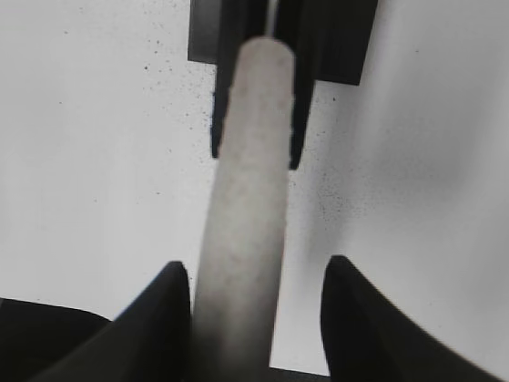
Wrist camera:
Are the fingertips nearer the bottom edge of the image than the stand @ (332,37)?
Yes.
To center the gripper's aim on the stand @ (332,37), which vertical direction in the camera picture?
Up.
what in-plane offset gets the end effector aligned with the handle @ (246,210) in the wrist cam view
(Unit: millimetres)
Left by 2 mm, then up by 41 mm.
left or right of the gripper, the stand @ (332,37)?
Right.
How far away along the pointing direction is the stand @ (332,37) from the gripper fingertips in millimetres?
102 mm.
